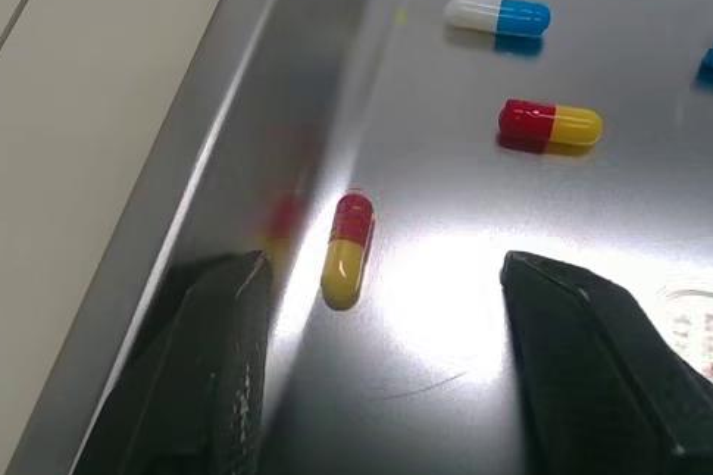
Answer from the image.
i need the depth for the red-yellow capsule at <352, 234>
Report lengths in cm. ~10.8 centimetres
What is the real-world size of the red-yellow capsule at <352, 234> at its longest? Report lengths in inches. ~0.9 inches
